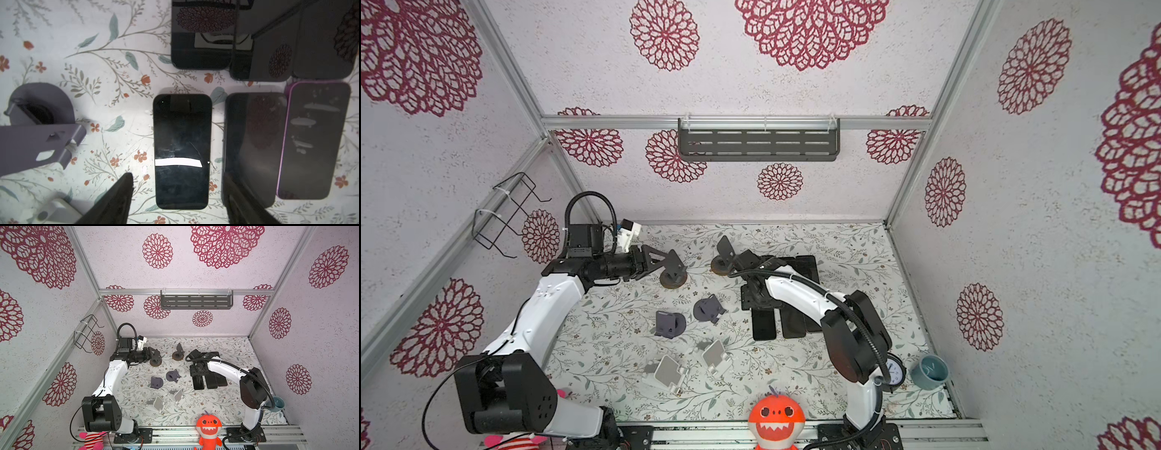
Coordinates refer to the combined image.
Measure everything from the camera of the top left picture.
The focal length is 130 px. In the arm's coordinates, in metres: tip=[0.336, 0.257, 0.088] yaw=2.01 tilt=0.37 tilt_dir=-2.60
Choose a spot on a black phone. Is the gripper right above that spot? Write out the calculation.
Black phone: at (181, 151)
Going straight down, the gripper lands at: (178, 144)
Offset right in the picture ≈ 0.003 m
Offset up in the picture ≈ -0.009 m
Picture right, in the arm's axes = (cos(yaw), sin(yaw)) = (cos(2.01), sin(2.01)) = (-0.425, 0.905)
Picture up, in the arm's axes = (-sin(yaw), cos(yaw)) = (-0.905, -0.425)
Move = offset right · picture right + offset up · picture up = 0.003 · (-0.425, 0.905) + (-0.009) · (-0.905, -0.425) = (0.007, 0.007) m
Target = tip + move = (0.336, 0.257) + (0.007, 0.007) = (0.343, 0.264) m
Length of the move = √(0.007² + 0.007²) = 0.010 m
Lined up (within 0.02 m)? 0.010 < 0.02, so yes
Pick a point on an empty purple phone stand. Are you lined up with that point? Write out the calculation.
Empty purple phone stand: at (39, 139)
Going straight down, the gripper lands at: (178, 144)
Offset right in the picture ≈ -0.139 m
Offset up in the picture ≈ 0.018 m
Picture right, in the arm's axes = (cos(yaw), sin(yaw)) = (cos(2.01), sin(2.01)) = (-0.425, 0.905)
Picture up, in the arm's axes = (-sin(yaw), cos(yaw)) = (-0.905, -0.425)
Move = offset right · picture right + offset up · picture up = -0.139 · (-0.425, 0.905) + 0.018 · (-0.905, -0.425) = (0.043, -0.133) m
Target = tip + move = (0.336, 0.257) + (0.043, -0.133) = (0.379, 0.124) m
Length of the move = √(0.043² + (-0.133)²) = 0.140 m
Lined up (within 0.02 m)? 0.140 ≥ 0.02, so no
